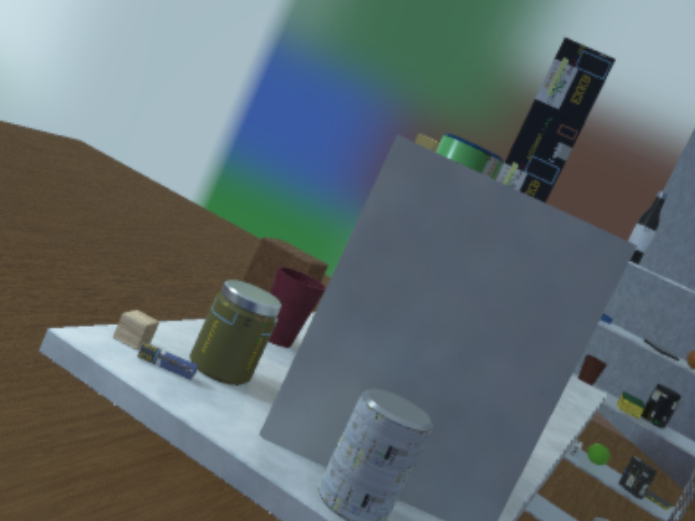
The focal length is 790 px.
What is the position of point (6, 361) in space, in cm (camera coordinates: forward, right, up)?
(235.0, -99.2, -29.4)

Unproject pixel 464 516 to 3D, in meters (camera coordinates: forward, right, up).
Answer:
(0.833, 0.123, -0.268)

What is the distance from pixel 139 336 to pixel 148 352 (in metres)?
0.031

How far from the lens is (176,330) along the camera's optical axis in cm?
103.7

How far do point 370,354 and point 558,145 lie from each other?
31.1 centimetres

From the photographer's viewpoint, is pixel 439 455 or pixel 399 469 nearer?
pixel 399 469

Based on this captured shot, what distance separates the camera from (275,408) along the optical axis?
829mm

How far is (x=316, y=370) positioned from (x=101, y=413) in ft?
5.422

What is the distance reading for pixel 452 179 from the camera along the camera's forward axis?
78.7 centimetres

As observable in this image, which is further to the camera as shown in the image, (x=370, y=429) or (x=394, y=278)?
(x=394, y=278)

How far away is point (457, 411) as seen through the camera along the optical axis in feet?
2.685

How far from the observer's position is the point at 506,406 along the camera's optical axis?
0.815 meters

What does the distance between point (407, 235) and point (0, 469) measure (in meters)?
1.426

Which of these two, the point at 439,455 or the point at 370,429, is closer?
the point at 370,429

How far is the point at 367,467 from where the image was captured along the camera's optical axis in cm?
72.9

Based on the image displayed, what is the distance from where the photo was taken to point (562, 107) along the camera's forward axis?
0.866 meters

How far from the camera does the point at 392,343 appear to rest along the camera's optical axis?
2.666 feet
